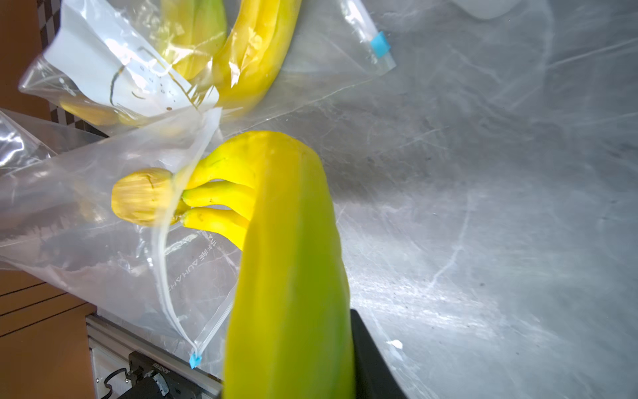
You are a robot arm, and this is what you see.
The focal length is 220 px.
measured depth of pixel [538, 121]: 5.9 inches
d(pixel [319, 61], pixel [537, 283]): 9.4 inches
less depth (pixel [78, 301] vs pixel [466, 34]): Pixel [466, 34]
distance camera to pixel [537, 283]: 6.1 inches
estimated depth of pixel [570, 278]: 5.8 inches
pixel [319, 61] distance from viewpoint: 8.4 inches
